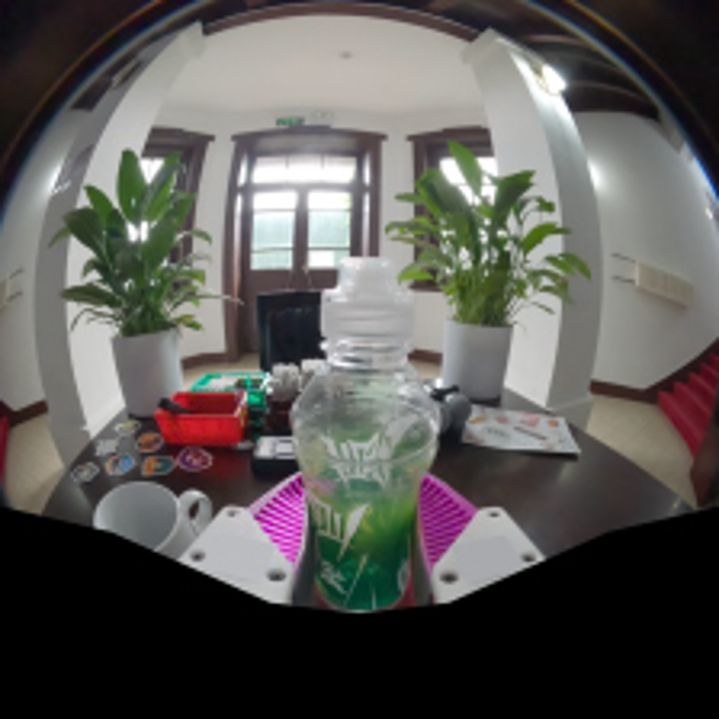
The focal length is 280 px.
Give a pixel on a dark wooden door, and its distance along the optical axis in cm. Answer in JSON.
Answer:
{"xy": [309, 219], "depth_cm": 338.5}

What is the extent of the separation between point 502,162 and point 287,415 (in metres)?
1.645

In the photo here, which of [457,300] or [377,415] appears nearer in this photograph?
[377,415]

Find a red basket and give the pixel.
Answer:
(207, 415)

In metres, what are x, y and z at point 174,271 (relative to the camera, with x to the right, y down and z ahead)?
(-0.376, -0.175, 0.454)

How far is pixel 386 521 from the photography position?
92 mm

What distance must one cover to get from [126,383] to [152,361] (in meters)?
0.082

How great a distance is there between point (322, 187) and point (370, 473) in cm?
396.9

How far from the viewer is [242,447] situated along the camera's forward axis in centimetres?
36.1

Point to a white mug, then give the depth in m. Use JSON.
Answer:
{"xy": [149, 511], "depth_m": 0.147}

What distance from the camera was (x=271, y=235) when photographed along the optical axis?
334.5 centimetres

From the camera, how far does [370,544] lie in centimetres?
9.3

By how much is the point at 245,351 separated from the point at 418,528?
390.5 cm

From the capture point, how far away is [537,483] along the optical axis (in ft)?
0.924

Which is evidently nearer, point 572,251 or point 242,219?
point 572,251

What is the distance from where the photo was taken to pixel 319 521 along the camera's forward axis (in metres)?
0.097

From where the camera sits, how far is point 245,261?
131.10 inches

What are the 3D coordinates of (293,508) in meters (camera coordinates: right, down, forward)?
(-0.028, 0.061, 0.100)

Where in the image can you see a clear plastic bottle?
(364,450)

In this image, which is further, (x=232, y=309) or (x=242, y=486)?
(x=232, y=309)

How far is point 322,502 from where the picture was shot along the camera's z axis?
92mm

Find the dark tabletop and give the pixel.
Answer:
(595,483)
